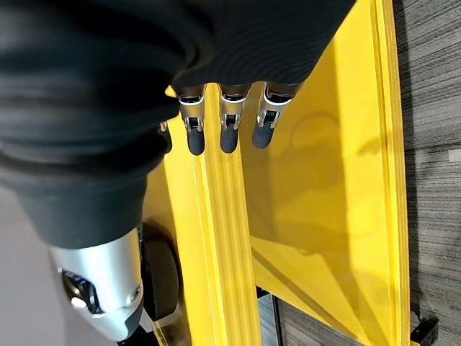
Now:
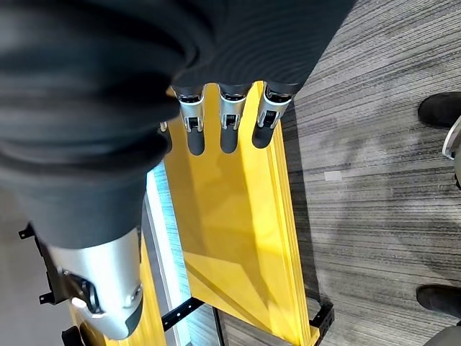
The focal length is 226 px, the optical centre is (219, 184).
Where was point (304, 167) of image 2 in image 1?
[417, 145]
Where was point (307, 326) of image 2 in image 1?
[408, 340]
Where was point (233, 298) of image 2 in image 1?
[309, 294]
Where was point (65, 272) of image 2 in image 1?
on the gripper
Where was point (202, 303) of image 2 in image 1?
[266, 293]
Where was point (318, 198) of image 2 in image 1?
[435, 185]
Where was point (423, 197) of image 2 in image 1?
out of view
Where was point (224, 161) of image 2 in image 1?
[314, 132]
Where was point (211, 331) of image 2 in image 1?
[268, 327]
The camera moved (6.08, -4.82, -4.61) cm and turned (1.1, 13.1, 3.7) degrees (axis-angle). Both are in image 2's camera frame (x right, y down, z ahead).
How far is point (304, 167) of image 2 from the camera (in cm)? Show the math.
In image 1: (417, 145)
Lens distortion: small
Without the rotation = (417, 145) rotated by (-1.1, -13.1, -3.7) degrees = (337, 146)
Disparity in x = 337 - 304 = 33 px
Pixels from centre = 337 - 219 = 118 px
Depth = (focal length · move right - pixels from centre · move ahead) / disparity = (226 · 6.08 - 118 · (-4.61)) / 33 = (1374.08 - (-543.98)) / 33 = 1918.06 / 33 = 58.1 cm
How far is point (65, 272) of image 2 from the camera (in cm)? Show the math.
In image 1: it moves with the camera, so can't triangulate
Estimated depth ≈ 7.0 cm
